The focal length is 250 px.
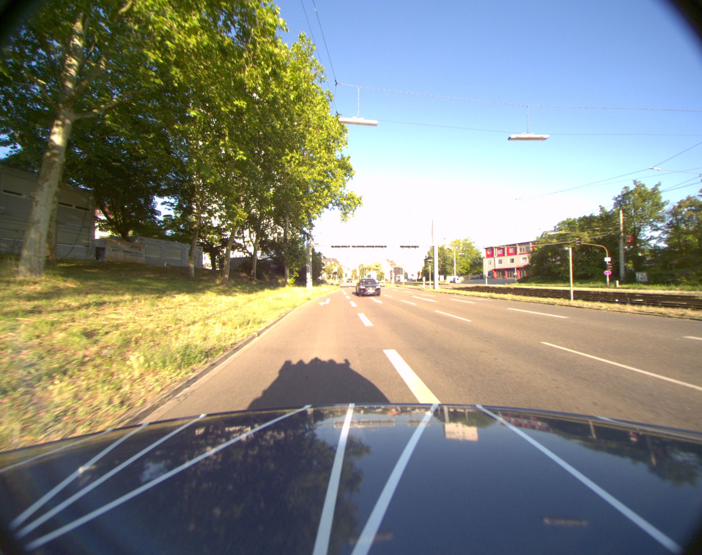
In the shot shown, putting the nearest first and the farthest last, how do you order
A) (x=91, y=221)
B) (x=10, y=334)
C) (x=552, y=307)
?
(x=10, y=334) < (x=552, y=307) < (x=91, y=221)

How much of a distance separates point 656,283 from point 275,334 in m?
46.0

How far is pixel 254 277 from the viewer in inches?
1336

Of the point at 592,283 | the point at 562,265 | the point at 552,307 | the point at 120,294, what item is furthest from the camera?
the point at 562,265

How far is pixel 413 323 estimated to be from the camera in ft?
29.7

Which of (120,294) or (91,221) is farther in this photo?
(91,221)

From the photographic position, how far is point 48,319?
20.6ft

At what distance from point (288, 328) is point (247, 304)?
706 cm

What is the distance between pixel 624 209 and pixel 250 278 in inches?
2233

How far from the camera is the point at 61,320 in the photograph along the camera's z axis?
20.5 feet

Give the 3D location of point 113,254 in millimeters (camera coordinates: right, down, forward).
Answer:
(-19571, -2141, 20218)

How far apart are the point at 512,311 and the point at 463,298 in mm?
7691

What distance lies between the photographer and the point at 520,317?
32.6ft

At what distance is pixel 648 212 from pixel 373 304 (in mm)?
46911

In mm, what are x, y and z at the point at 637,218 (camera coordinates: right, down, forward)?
(42713, -9327, 36944)

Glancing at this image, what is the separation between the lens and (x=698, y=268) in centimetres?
2720

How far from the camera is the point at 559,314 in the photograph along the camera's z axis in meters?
10.2

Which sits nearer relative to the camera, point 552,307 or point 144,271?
point 552,307

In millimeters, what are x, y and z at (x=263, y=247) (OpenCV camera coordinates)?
(-13884, -5119, 38515)

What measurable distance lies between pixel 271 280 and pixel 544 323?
120ft

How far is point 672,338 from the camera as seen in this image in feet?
20.5

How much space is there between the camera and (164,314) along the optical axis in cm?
908

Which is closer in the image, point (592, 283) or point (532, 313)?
point (532, 313)
